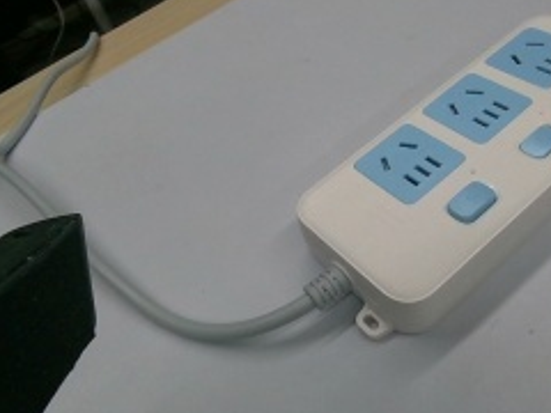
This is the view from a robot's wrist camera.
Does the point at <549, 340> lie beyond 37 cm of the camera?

no

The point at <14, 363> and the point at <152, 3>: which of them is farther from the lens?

That would be the point at <152, 3>.

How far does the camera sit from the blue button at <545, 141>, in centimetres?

I'd estimate 19.6 cm.

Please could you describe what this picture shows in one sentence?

A white power strip with blue socket panels and blue switches lies on a pale surface, with its grey cable curving off to the left and a dark object at the left edge.

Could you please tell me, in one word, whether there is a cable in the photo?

Yes

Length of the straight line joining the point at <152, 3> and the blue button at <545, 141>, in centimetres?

About 174.0 cm apart.

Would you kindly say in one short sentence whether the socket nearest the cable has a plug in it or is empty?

The socket nearest the cable is empty.

